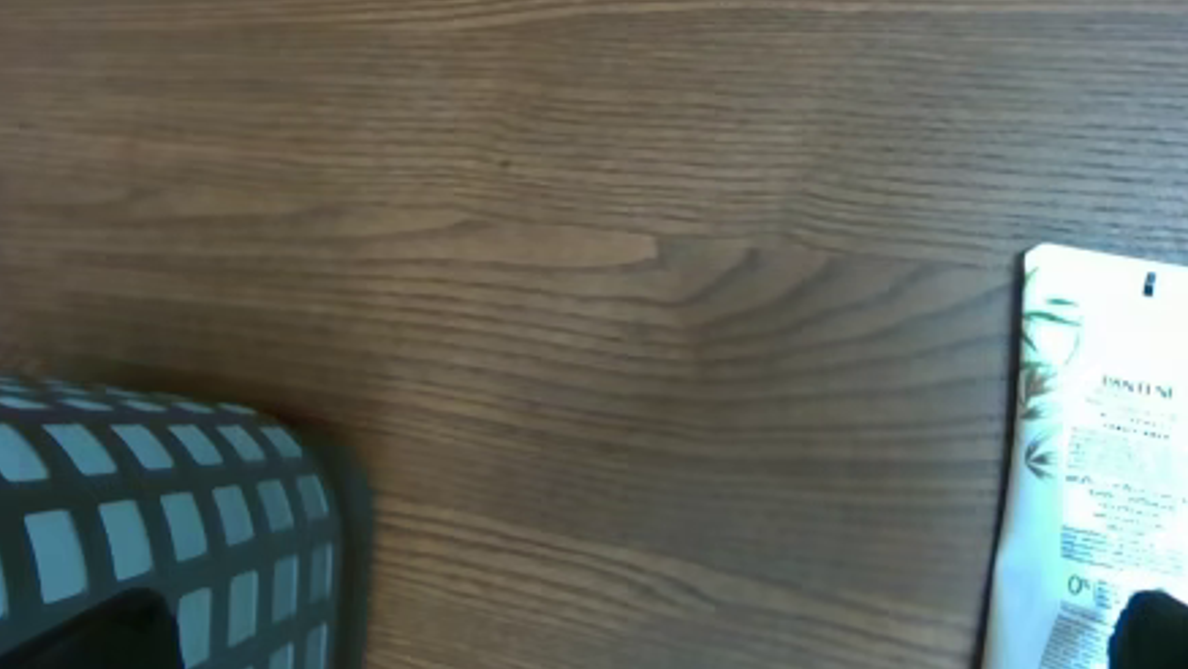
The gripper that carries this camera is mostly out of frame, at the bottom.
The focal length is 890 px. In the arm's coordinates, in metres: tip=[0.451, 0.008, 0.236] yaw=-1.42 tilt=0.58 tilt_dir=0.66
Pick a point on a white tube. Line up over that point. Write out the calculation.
White tube: pixel (1145, 330)
Where the gripper would land: (825, 449)
Error right in the picture ≈ 0.102 m
Error up in the picture ≈ 0.043 m
Picture right, in the arm's axes = (cos(yaw), sin(yaw)) = (cos(-1.42), sin(-1.42)) = (0.150, -0.989)
Picture up, in the arm's axes = (-sin(yaw), cos(yaw)) = (0.989, 0.150)
Move = error right * picture right + error up * picture up = 0.102 * (0.150, -0.989) + 0.043 * (0.989, 0.150) = (0.058, -0.094) m
Goal = tip + move = (0.451, 0.008) + (0.058, -0.094) = (0.509, -0.086) m
Distance to move = sqrt(0.058^2 + (-0.094)^2) = 0.110 m
Lined up already (within 0.02 m)? 0.110 >= 0.02, so no
